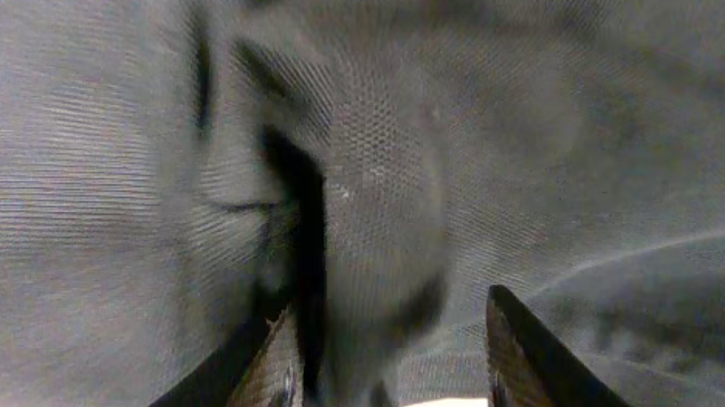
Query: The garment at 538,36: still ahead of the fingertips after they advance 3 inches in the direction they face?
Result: No.
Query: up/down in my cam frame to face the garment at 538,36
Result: Up, in its own frame.
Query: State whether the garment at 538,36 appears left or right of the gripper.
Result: Right, no doubt.
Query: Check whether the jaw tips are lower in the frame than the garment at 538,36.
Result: Yes.
